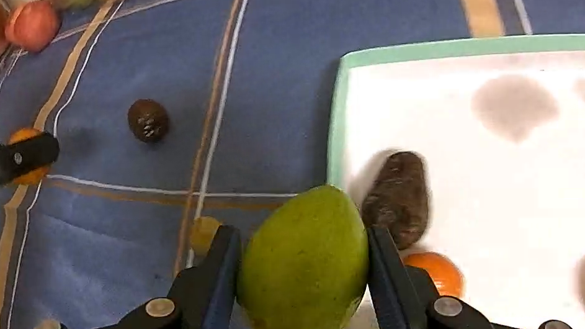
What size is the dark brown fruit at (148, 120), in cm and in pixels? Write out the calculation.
Actual size ≈ 3.4 cm
Endpoints: (148, 99), (148, 143)
Apparent size = 143 - 99 = 44 px
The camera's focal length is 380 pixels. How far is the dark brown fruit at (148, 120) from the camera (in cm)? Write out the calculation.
Distance from the camera = focal length · actual size / apparent size = 380 · 3.4 / 44 = 29.4 cm
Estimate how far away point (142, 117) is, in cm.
27.2
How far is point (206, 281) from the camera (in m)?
0.085
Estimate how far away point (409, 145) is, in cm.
22.3
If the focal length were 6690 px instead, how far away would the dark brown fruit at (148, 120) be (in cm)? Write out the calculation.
Distance from the camera = focal length · actual size / apparent size = 6690 · 3.4 / 44 = 517.0 cm
